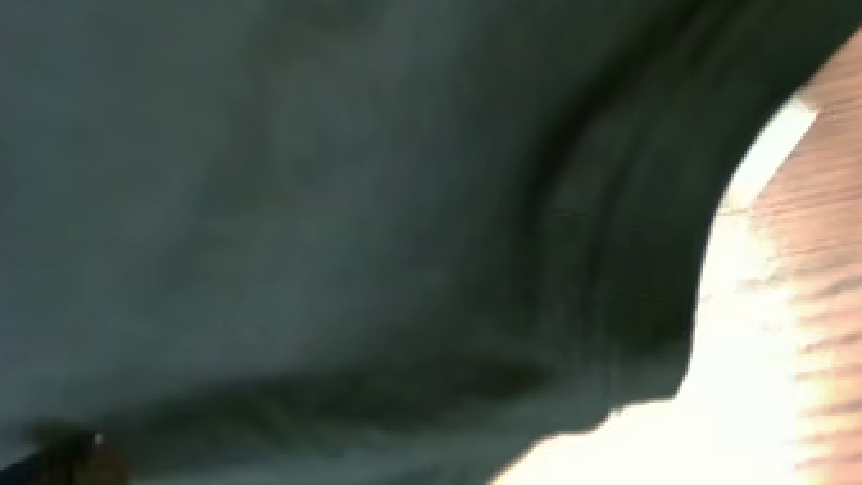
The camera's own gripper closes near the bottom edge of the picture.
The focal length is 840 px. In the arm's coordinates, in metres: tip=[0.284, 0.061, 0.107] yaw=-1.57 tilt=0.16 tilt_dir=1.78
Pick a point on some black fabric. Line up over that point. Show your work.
Black fabric: at (255, 37)
Spot straight below the gripper: (582, 103)
Offset right in the image ≈ -0.083 m
Offset up in the image ≈ 0.011 m
Image right, in the arm's axes = (cos(yaw), sin(yaw)) = (cos(-1.57), sin(-1.57)) = (0.001, -1.000)
Image up, in the arm's axes = (-sin(yaw), cos(yaw)) = (1.000, 0.001)
Move = offset right × image right + offset up × image up = -0.083 × (0.001, -1.000) + 0.011 × (1.000, 0.001) = (0.011, 0.083) m
New position = tip + move = (0.284, 0.061) + (0.011, 0.083) = (0.295, 0.144) m
Length of the move = √(0.011² + 0.083²) = 0.084 m
Lined up already (within 0.02 m)? 0.084 ≥ 0.02, so no
